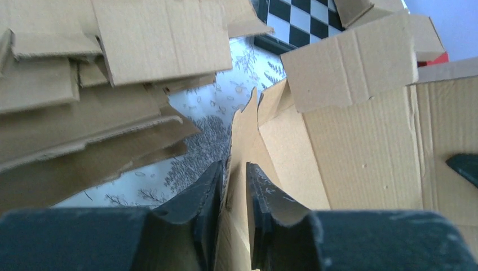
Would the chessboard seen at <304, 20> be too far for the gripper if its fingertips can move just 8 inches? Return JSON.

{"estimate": true}

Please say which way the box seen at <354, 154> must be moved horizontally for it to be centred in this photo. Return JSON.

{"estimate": "left"}

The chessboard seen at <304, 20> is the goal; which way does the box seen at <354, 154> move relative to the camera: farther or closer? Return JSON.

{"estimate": "farther"}

